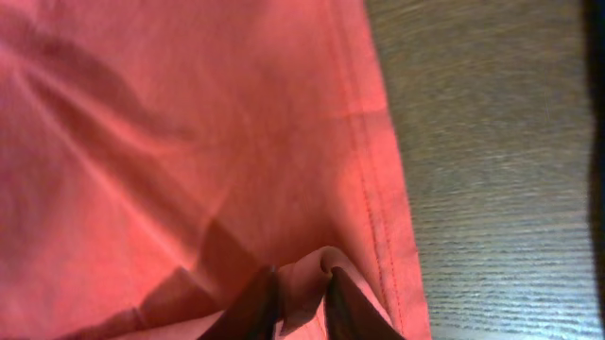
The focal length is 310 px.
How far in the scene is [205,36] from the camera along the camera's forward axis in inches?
6.63

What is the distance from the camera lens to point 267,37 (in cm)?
15.7

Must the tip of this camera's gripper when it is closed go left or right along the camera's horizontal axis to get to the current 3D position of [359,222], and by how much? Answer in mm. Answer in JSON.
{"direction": "right", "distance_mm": 29}

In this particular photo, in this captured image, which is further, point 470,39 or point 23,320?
point 23,320

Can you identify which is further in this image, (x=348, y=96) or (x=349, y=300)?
(x=348, y=96)

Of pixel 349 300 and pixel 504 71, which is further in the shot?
pixel 504 71

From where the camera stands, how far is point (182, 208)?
0.588 ft

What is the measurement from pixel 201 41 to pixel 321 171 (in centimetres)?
9.9

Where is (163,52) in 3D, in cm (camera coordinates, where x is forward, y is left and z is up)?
(17.8, 8.0, 6.8)

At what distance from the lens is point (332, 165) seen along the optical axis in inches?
5.95

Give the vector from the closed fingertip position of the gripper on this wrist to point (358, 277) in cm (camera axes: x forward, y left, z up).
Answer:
(5.4, -2.9, -1.8)

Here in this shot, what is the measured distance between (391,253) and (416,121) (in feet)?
0.206

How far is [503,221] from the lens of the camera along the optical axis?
0.130 m

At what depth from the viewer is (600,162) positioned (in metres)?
0.119

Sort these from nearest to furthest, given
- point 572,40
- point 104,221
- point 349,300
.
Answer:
1. point 349,300
2. point 572,40
3. point 104,221

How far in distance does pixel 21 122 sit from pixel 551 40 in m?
0.315

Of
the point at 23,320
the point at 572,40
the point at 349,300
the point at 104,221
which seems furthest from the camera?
the point at 23,320

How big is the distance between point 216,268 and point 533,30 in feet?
0.621

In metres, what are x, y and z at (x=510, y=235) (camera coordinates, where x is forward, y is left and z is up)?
(0.130, -0.090, -0.028)

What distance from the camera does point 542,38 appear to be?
0.401 ft

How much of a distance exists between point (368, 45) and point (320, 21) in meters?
0.027

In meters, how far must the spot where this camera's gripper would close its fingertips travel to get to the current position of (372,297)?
0.070

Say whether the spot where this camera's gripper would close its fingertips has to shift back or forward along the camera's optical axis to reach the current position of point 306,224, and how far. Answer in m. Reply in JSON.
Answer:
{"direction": "forward", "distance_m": 0.062}

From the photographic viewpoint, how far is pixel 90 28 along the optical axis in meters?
0.193

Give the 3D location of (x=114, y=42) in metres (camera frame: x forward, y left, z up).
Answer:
(0.188, 0.114, 0.079)

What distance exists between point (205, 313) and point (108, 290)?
0.244ft

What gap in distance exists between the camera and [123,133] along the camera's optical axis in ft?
0.623
